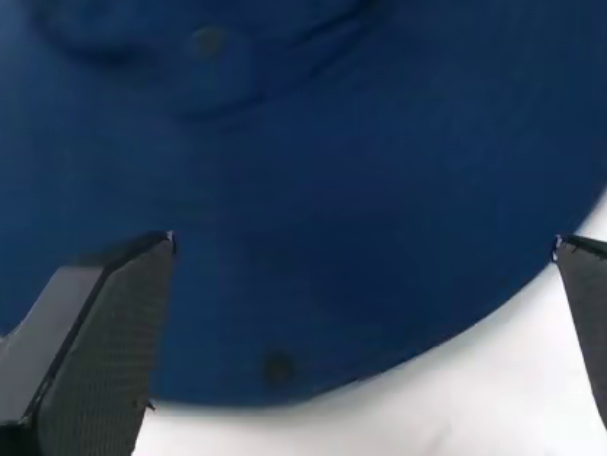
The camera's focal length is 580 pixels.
which one is more distant pixel x=600, y=270 or pixel x=51, y=334
[A] pixel x=51, y=334
[B] pixel x=600, y=270
B
Give the 3D distance separating pixel x=603, y=395 and pixel x=117, y=251.
[A] 5.3 inches
[B] 3.1 inches
B
How far from pixel x=606, y=130 is pixel x=600, y=270?
[A] 5.3 inches
[B] 8.5 inches
A
Is pixel x=606, y=130 or is pixel x=603, y=395 the farther one from the camera?
[A] pixel x=603, y=395
[B] pixel x=606, y=130
B
What's the depth to pixel x=117, y=251?
[A] 3.3 inches
[B] 1.9 inches
A
